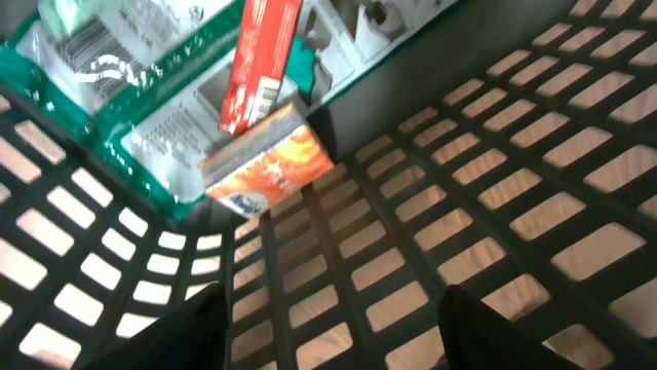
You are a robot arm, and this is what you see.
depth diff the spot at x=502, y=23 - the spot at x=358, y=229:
4 cm.
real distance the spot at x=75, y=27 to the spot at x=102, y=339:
16 cm.
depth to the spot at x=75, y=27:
17 cm.
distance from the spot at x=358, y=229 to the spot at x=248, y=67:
12 cm.
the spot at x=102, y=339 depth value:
16 cm.
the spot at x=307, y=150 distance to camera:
21 cm.
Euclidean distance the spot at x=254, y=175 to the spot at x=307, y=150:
4 cm.
